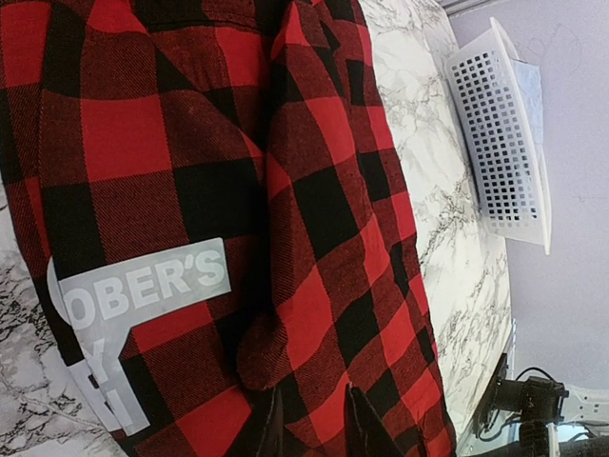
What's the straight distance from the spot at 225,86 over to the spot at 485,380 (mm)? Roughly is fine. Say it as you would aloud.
five hundred seventy-eight millimetres

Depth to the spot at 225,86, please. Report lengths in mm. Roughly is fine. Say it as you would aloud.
one hundred fifty-two millimetres

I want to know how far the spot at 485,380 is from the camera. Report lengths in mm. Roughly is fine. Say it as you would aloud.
four hundred sixty-seven millimetres

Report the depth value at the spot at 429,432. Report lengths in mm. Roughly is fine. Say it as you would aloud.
two hundred fifty-three millimetres

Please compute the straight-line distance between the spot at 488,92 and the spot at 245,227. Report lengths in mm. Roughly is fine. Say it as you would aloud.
three hundred ninety-one millimetres

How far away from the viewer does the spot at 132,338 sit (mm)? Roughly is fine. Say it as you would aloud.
one hundred fifteen millimetres

